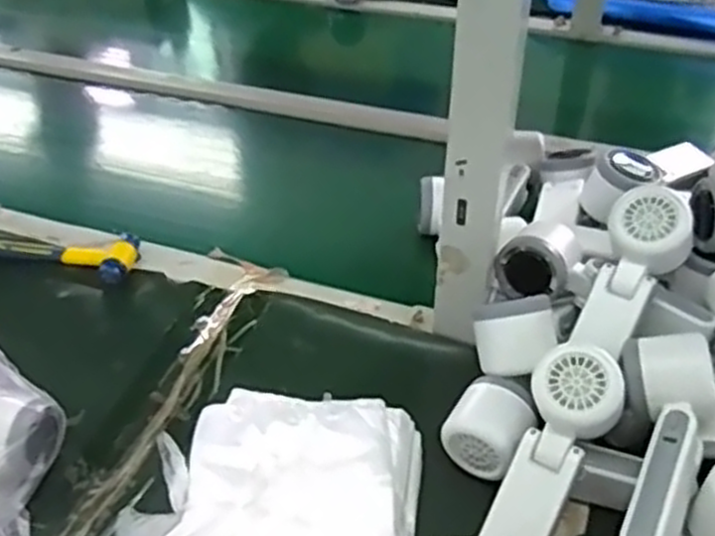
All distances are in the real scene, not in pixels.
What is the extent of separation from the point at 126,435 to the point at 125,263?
203 millimetres

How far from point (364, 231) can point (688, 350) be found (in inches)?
90.97

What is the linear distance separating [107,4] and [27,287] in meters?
0.965

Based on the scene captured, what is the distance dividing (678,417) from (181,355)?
0.392 m

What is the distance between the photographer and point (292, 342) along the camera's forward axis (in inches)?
25.93

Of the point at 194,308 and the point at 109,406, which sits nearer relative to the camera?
the point at 109,406

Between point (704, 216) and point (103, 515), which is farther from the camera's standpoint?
point (704, 216)

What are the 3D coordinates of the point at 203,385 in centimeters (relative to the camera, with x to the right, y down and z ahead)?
(-12.6, 9.6, 63.4)

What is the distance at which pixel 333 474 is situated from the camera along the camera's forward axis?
523 millimetres

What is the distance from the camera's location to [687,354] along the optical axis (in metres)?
0.529

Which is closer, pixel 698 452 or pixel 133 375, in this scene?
pixel 698 452

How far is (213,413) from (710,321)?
1.213 ft

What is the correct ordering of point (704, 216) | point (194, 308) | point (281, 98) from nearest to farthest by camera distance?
point (704, 216) → point (194, 308) → point (281, 98)

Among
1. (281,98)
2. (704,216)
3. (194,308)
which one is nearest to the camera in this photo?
(704,216)

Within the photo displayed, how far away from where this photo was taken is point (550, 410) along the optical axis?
0.523 meters

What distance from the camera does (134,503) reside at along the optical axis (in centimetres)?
55.3

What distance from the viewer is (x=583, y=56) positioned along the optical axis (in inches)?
46.59

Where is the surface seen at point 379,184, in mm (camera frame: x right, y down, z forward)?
(79, -298, 2786)

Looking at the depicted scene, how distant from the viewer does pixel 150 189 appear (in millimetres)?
2864

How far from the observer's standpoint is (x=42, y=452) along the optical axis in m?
0.568

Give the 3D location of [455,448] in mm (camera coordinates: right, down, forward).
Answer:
(70, 129, 561)

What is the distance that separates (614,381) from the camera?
1.674 feet

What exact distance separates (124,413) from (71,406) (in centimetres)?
4.5
